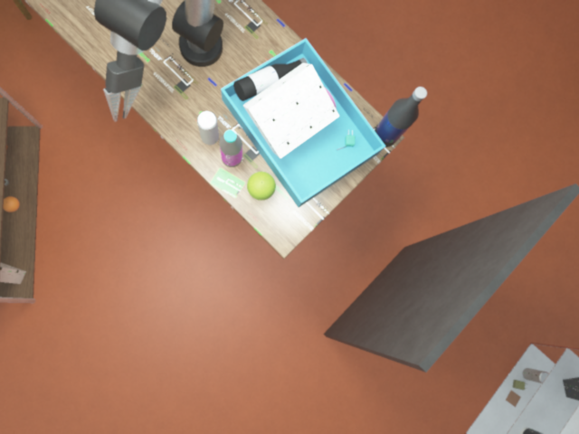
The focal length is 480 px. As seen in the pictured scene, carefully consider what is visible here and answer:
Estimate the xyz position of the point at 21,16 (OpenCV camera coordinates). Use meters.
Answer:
(-1.261, -0.943, 2.258)

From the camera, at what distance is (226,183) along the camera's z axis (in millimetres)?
1395

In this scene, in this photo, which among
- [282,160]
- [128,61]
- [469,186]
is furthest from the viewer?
[469,186]

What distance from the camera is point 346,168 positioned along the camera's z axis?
143.7 centimetres

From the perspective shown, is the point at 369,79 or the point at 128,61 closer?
the point at 128,61

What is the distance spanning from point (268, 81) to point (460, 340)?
150.5 centimetres

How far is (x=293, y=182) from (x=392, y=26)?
1438 mm

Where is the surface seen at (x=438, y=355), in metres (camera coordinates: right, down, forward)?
(0.305, 0.285, 0.983)

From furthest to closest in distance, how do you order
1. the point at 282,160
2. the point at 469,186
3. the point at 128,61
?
the point at 469,186
the point at 282,160
the point at 128,61

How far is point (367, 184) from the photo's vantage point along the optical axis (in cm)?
227.2

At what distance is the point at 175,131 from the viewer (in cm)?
141.0

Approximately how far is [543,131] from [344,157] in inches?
59.06

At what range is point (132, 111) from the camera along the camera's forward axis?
2226mm

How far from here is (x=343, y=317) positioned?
6.717ft

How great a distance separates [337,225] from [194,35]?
115.9cm

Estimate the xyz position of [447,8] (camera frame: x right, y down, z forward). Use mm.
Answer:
(821, -1085, 2492)

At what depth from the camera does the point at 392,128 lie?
1.33m

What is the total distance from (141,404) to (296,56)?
4.980 ft

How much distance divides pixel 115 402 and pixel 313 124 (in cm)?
145.4

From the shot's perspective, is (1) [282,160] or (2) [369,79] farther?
(2) [369,79]

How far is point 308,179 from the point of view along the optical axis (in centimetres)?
141.9

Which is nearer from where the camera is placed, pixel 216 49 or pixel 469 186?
pixel 216 49

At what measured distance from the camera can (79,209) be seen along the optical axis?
6.957ft
